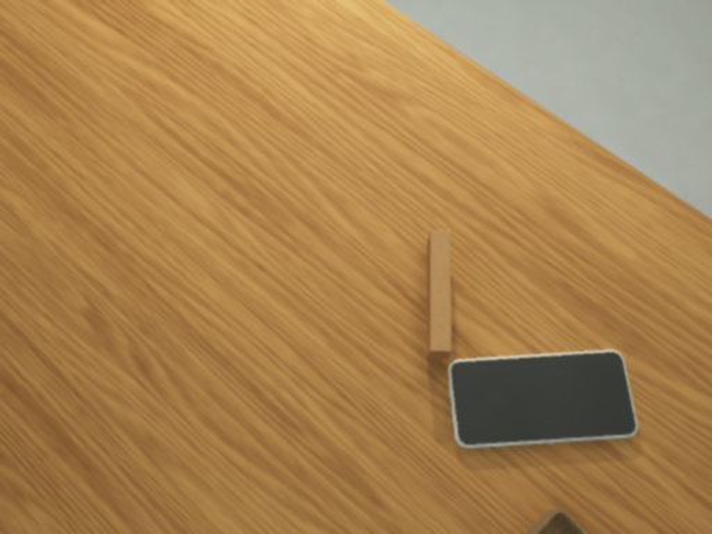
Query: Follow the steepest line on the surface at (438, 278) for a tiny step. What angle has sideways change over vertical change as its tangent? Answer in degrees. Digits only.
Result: 89
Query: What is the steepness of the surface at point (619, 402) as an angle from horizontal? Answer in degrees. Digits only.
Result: 0
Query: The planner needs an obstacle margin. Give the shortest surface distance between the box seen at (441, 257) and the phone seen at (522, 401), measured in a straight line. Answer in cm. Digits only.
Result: 0.5
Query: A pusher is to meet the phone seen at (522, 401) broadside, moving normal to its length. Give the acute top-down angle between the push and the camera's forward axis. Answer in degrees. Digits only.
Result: 4
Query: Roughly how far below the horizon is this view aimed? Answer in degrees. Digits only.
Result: 71
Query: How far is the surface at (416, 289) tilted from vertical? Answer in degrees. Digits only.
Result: 90
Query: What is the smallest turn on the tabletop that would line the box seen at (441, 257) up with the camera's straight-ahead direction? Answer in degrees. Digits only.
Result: 5
